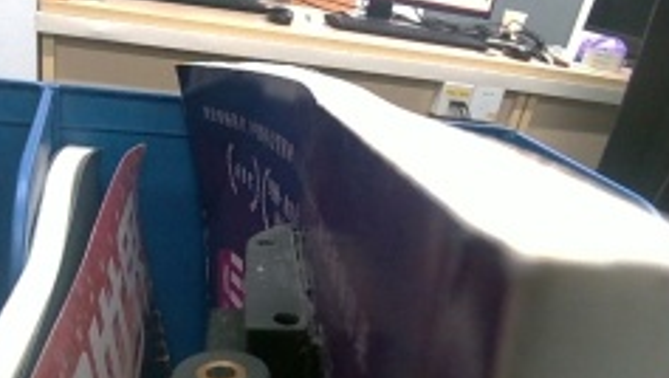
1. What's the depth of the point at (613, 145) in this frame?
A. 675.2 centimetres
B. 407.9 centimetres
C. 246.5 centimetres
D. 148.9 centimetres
D. 148.9 centimetres
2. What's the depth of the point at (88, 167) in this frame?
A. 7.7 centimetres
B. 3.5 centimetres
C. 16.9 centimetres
C. 16.9 centimetres
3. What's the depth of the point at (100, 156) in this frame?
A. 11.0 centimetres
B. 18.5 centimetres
B. 18.5 centimetres
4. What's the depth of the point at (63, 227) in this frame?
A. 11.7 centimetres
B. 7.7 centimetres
A. 11.7 centimetres
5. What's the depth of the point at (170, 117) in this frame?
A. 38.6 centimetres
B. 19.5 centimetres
B. 19.5 centimetres
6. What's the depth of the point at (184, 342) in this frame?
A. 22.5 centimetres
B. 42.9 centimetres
A. 22.5 centimetres
